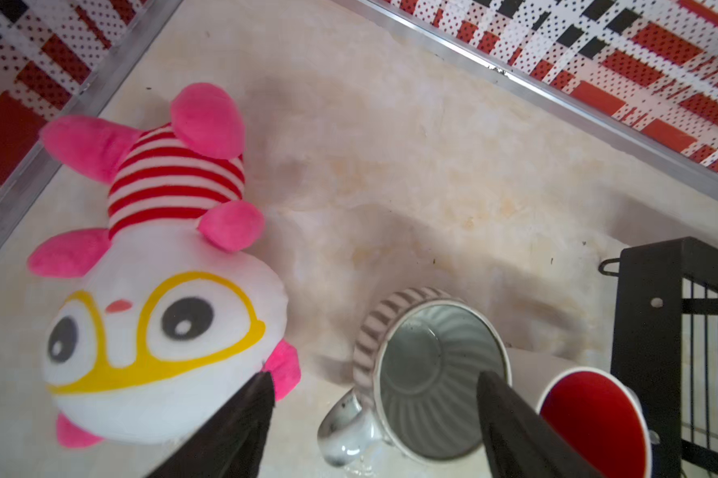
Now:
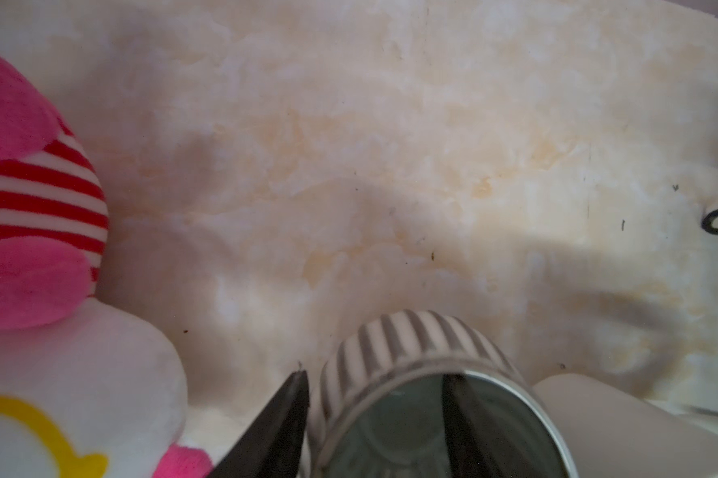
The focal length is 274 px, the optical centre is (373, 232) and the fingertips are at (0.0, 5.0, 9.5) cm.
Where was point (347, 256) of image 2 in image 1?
[379, 252]
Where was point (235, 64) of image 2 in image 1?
[323, 120]
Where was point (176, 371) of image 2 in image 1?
[286, 296]
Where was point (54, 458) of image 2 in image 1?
[249, 316]
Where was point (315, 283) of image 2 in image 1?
[358, 266]
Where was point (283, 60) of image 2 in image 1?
[353, 124]
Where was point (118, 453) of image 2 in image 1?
[268, 327]
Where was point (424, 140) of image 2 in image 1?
[435, 188]
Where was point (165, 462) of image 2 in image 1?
[279, 346]
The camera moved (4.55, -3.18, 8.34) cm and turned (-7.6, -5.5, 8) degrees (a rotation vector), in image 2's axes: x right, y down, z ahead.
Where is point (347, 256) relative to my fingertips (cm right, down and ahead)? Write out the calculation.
Match in image 1: (379, 252)
Lens distortion: small
Corrected for the turn = (379, 252) rotated by (7.6, 5.5, -8) degrees = (406, 213)
Parallax in x = 406 − 347 = 59 px
Pixels from centre = 406 − 373 = 33 px
Depth = (focal length × move right − pixels from centre × move ahead) / parallax = (274 × 4.55 − 33 × 8.34) / 59 = (1246.7 − 275.22) / 59 = 971.48 / 59 = 16.5 cm
Right of the camera = (x − centre x) × depth / focal length = (347 − 373) × 16.5 / 274 = -1.6 cm
Down from the camera = (y − centre y) × depth / focal length = (256 − 232) × 16.5 / 274 = 1.4 cm
Offset = (right, down, depth) − fingertips = (-1.6, 1.4, 16.5) − (0.0, 5.0, 9.5) = (-1.6, -3.6, 7.0) cm
Between the fingers? no
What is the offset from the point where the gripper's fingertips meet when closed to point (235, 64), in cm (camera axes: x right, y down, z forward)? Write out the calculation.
Match in image 1: (323, 120)
Lens distortion: small
Corrected for the turn = (323, 120) rotated by (7.6, 5.5, -8) degrees = (329, 84)
Parallax in x = 329 − 235 = 94 px
Pixels from centre = 329 − 373 = -44 px
Depth = (focal length × move right − pixels from centre × move ahead) / parallax = (274 × 4.55 − (-44) × 8.34) / 94 = (1246.7 − (-366.96)) / 94 = 1613.66 / 94 = 17.2 cm
Right of the camera ≈ -8.7 cm
Down from the camera ≈ -9.9 cm
Offset = (right, down, depth) − fingertips = (-8.7, -9.9, 17.2) − (0.0, 5.0, 9.5) = (-8.7, -14.9, 7.7) cm
Between the fingers? no
